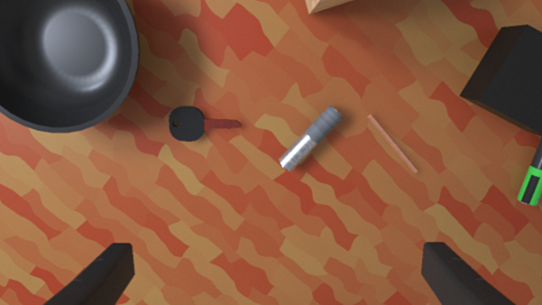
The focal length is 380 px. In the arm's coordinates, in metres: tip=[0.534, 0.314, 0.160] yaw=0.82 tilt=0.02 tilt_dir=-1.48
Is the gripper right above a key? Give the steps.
Key: at (195, 124)
Going straight down, the gripper lands at: (279, 149)
Error right in the picture ≈ -0.049 m
Error up in the picture ≈ 0.017 m
Picture right, in the arm's axes = (cos(yaw), sin(yaw)) = (cos(0.82), sin(0.82)) = (0.682, 0.731)
Picture up, in the arm's axes = (-sin(yaw), cos(yaw)) = (-0.731, 0.682)
Move = error right · picture right + error up · picture up = -0.049 · (0.682, 0.731) + 0.017 · (-0.731, 0.682) = (-0.046, -0.024) m
Target = tip + move = (0.534, 0.314) + (-0.046, -0.024) = (0.488, 0.290) m
Length of the move = √((-0.046)² + (-0.024)²) = 0.052 m
Lined up (within 0.02 m)? 0.052 ≥ 0.02, so no
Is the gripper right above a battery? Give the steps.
Battery: at (310, 138)
Going straight down, the gripper lands at: (279, 149)
Error right in the picture ≈ 0.017 m
Error up in the picture ≈ 0.009 m
Picture right, in the arm's axes = (cos(yaw), sin(yaw)) = (cos(0.82), sin(0.82)) = (0.682, 0.731)
Picture up, in the arm's axes = (-sin(yaw), cos(yaw)) = (-0.731, 0.682)
Move = error right · picture right + error up · picture up = 0.017 · (0.682, 0.731) + 0.009 · (-0.731, 0.682) = (0.005, 0.019) m
Target = tip + move = (0.534, 0.314) + (0.005, 0.019) = (0.539, 0.333) m
Length of the move = √(0.005² + 0.019²) = 0.01965 m
Lined up (within 0.02 m)? 0.01965 < 0.02, so yes
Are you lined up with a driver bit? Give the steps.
Driver bit: at (392, 143)
Going straight down, the gripper lands at: (279, 149)
Error right in the picture ≈ 0.066 m
Error up in the picture ≈ 0.004 m
Picture right, in the arm's axes = (cos(yaw), sin(yaw)) = (cos(0.82), sin(0.82)) = (0.682, 0.731)
Picture up, in the arm's axes = (-sin(yaw), cos(yaw)) = (-0.731, 0.682)
Move = error right · picture right + error up · picture up = 0.066 · (0.682, 0.731) + 0.004 · (-0.731, 0.682) = (0.042, 0.051) m
Target = tip + move = (0.534, 0.314) + (0.042, 0.051) = (0.576, 0.365) m
Length of the move = √(0.042² + 0.051²) = 0.066 m
Lined up (within 0.02 m)? 0.066 ≥ 0.02, so no
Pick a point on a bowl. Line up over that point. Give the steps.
Bowl: at (59, 51)
Going straight down, the gripper lands at: (279, 149)
Error right in the picture ≈ -0.123 m
Error up in the picture ≈ 0.059 m
Picture right, in the arm's axes = (cos(yaw), sin(yaw)) = (cos(0.82), sin(0.82)) = (0.682, 0.731)
Picture up, in the arm's axes = (-sin(yaw), cos(yaw)) = (-0.731, 0.682)
Move = error right · picture right + error up · picture up = -0.123 · (0.682, 0.731) + 0.059 · (-0.731, 0.682) = (-0.127, -0.050) m
Target = tip + move = (0.534, 0.314) + (-0.127, -0.050) = (0.407, 0.264) m
Length of the move = √((-0.127)² + (-0.050)²) = 0.136 m
Already lined up (within 0.02 m)? 0.136 ≥ 0.02, so no
